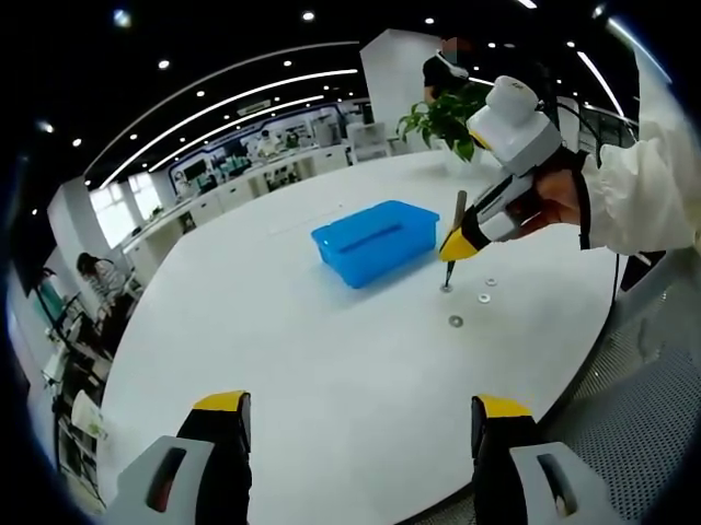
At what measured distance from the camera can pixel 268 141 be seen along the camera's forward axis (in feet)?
14.04

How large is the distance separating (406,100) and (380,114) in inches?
23.50

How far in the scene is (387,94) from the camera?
2.53 meters

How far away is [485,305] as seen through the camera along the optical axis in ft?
0.79

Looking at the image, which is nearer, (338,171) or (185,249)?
(185,249)

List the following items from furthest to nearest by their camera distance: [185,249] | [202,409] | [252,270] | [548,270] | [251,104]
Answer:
1. [251,104]
2. [185,249]
3. [252,270]
4. [548,270]
5. [202,409]

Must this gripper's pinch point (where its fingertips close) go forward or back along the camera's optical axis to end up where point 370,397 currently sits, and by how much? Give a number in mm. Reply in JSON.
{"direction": "forward", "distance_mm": 71}

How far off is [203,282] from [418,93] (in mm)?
3215

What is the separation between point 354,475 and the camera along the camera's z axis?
133 millimetres

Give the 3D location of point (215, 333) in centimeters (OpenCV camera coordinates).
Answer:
(-22.0, 7.3, 28.6)

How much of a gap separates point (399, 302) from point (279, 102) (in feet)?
19.20

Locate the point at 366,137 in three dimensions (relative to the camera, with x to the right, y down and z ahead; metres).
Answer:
(0.034, -1.753, 2.360)

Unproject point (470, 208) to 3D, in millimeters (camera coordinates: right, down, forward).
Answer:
(116, -82, 223)

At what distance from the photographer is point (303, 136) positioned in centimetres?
447.9

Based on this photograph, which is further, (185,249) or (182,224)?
(182,224)

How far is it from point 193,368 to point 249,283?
0.586ft

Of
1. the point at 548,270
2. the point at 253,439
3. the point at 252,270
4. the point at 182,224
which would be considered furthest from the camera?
the point at 182,224

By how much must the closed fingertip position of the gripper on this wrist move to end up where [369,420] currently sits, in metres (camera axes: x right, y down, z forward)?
(0.002, 0.057, 0.054)

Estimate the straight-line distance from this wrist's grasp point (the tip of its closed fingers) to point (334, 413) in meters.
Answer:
0.09

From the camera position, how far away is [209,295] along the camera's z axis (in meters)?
0.37

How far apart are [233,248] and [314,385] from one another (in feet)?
1.52

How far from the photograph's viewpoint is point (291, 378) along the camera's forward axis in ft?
0.70

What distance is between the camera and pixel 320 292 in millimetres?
314

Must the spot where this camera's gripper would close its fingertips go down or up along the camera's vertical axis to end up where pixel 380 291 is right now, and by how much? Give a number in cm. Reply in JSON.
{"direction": "up", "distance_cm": 4.9}

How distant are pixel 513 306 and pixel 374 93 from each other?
3.85 m

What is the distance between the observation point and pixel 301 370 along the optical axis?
0.22m

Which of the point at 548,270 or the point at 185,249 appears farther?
the point at 185,249
